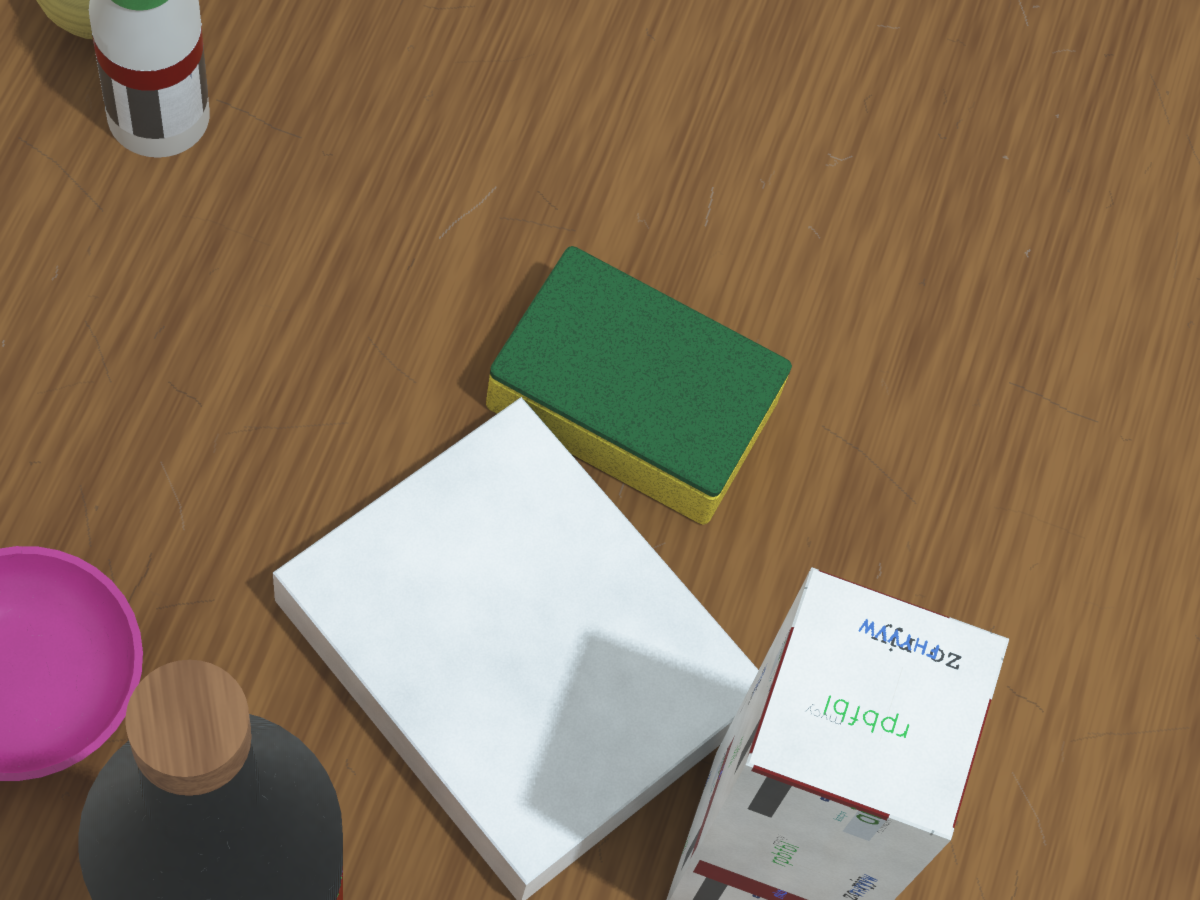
1. Check if the box at pixel (518,646) is closer to camera than point (265,859).
No
2. Tell me the distance from the viewpoint to the bottle at pixel (209,801). [cm]
About 59.7 cm
3. How far is the sponge at pixel (639,383) from me, looking through this camera, in cm?
About 92.1 cm
4. How far does the camera sit from point (120,659), in cm?
About 88.0 cm
5. What depth does the camera see point (825,18) at, in cm?
About 104.2 cm
6. I'd like the distance from the camera to point (535,539). [cm]
About 89.4 cm
7. Can you tell if point (1009,168) is more than 200 cm away from the camera?
No
8. Determine the distance from the bottle at pixel (209,801) to the box at pixel (518,646). [cm]
About 28.8 cm
